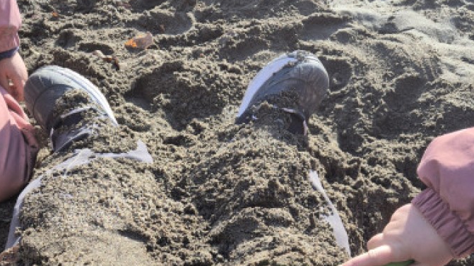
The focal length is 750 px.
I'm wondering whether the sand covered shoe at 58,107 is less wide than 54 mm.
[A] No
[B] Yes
A
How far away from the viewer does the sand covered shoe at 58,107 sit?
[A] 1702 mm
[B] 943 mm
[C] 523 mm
B
